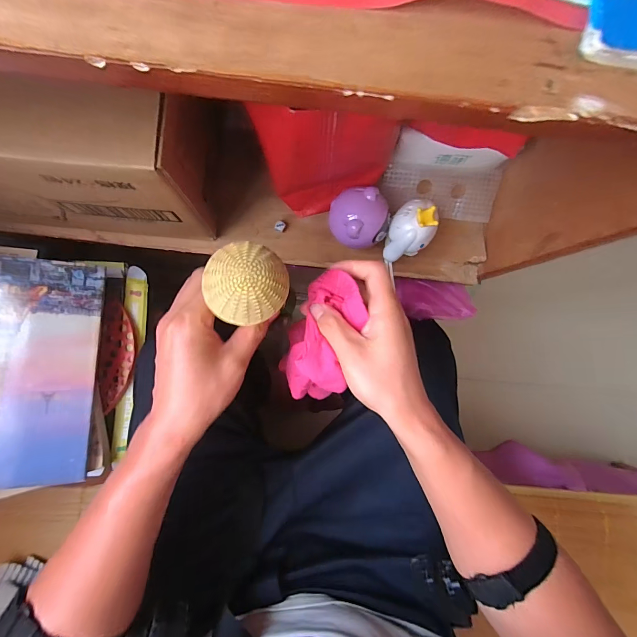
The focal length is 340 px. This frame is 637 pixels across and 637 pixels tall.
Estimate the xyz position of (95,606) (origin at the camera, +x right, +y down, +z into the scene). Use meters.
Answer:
(-0.163, 0.211, 0.244)

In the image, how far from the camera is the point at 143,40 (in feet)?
0.433

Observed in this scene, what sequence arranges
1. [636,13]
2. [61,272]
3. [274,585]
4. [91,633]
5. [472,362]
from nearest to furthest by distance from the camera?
[636,13]
[91,633]
[274,585]
[61,272]
[472,362]

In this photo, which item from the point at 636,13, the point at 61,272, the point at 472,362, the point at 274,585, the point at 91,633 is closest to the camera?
the point at 636,13

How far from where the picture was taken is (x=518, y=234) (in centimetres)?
39.0

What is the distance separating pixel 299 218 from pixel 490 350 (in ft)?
4.237

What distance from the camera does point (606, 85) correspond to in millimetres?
140

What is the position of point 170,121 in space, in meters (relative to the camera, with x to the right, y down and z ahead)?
(-0.111, -0.148, 0.252)

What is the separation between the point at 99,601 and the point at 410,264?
44.9 cm

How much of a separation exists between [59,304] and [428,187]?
18.60 inches

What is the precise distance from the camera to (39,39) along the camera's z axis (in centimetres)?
13.0

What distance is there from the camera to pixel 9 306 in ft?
1.240

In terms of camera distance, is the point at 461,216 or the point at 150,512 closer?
the point at 150,512

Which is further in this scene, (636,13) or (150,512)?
(150,512)

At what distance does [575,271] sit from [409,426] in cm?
159.7

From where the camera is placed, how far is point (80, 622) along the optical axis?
23.9 centimetres

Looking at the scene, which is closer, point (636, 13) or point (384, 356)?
point (636, 13)

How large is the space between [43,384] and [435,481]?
1.422 feet

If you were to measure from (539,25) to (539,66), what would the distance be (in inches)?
0.63

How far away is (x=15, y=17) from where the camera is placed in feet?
0.425

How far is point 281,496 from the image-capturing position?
40.4cm

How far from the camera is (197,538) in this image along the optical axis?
1.153ft

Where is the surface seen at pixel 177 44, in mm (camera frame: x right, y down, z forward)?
(-56, -108, 132)
